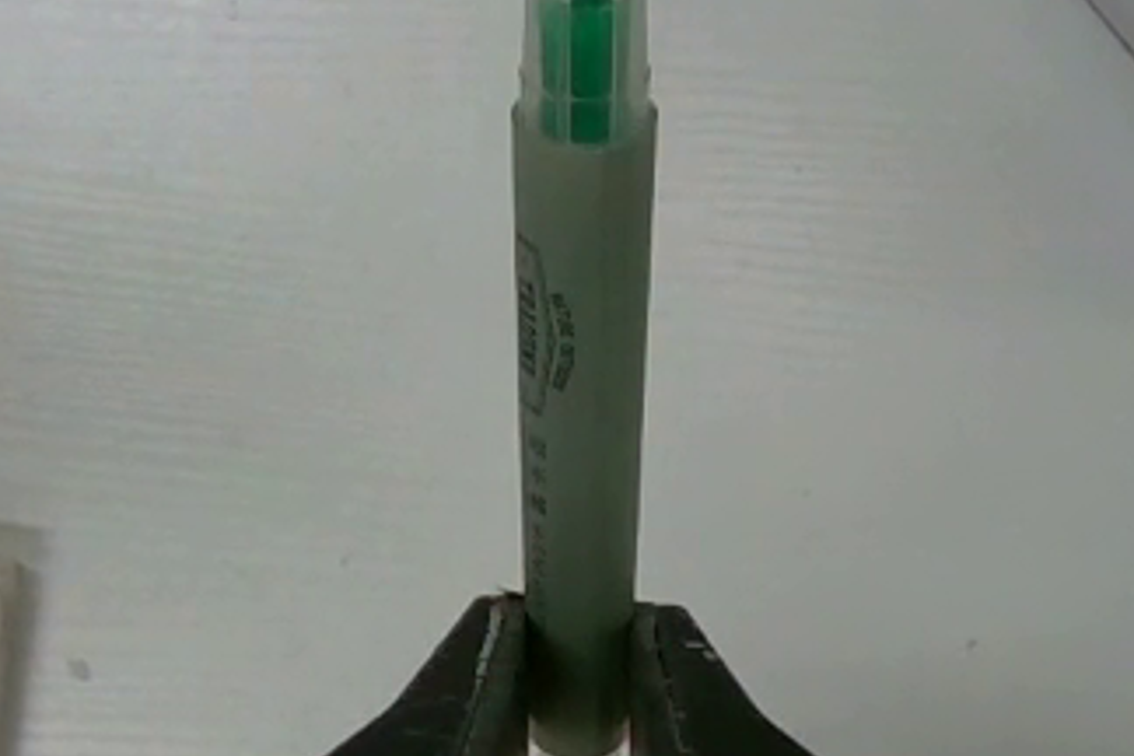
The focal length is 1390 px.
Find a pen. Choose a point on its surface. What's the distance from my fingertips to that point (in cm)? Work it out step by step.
Where the fingertips would meet: pixel (576, 632), depth ≈ 14.9 cm
Pen: pixel (582, 127), depth ≈ 10.2 cm
Forward = object depth - fingertip depth = 10.2 - 14.9 = -4.7 cm
Right of the fingertips ≈ 0.0 cm
Down from the fingertips ≈ -4.4 cm
Distance = sqrt(forward^2 + right^2 + down^2) = sqrt((-4.7)^2 + 0.0^2 + (-4.4)^2) = 6.4 cm
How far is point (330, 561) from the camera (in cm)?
30.4
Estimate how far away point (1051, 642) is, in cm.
31.9
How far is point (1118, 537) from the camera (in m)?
0.317
